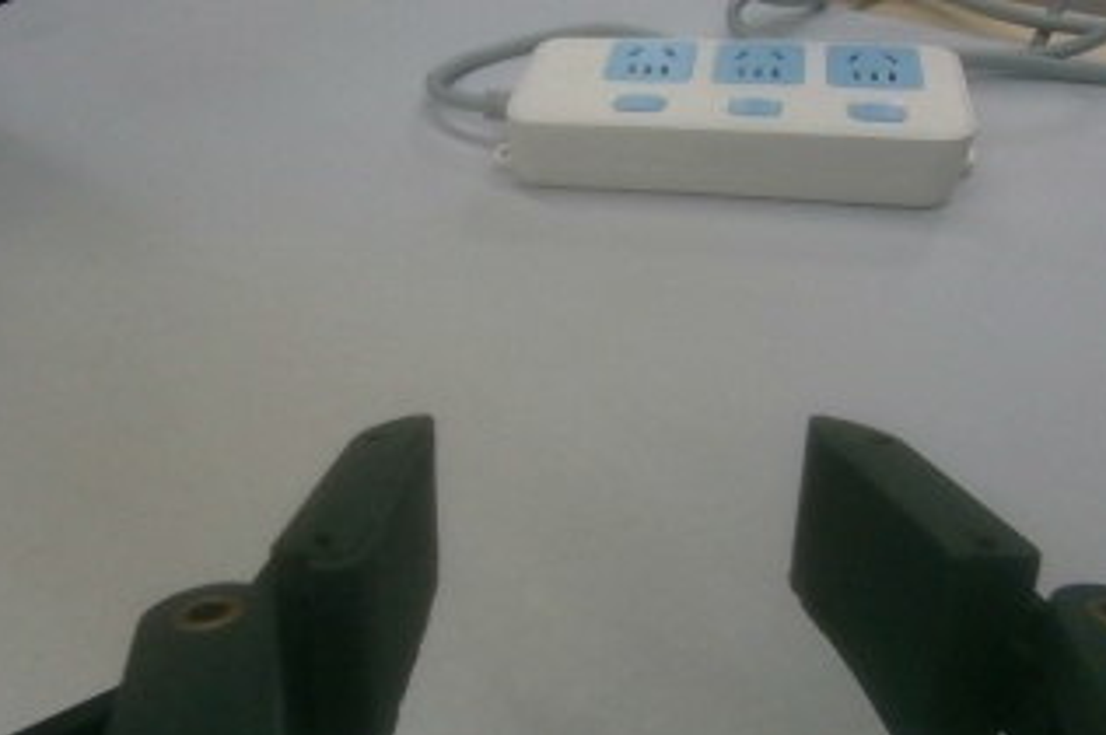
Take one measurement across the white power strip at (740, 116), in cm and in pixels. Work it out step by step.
Real size ≈ 16.4 cm
Endpoints: (508, 104), (973, 129)
Apparent size = sqrt((973 - 508)^2 + (129 - 104)^2) = 466 px
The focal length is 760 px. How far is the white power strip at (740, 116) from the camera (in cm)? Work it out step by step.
Distance = focal length * real size / apparent size = 760 * 16.4 / 466 = 26.7 cm
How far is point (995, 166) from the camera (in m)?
0.289
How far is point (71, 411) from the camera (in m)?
0.244
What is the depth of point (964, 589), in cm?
6.9
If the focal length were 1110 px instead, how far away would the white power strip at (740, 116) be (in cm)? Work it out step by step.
Distance = focal length * real size / apparent size = 1110 * 16.4 / 466 = 39.1 cm
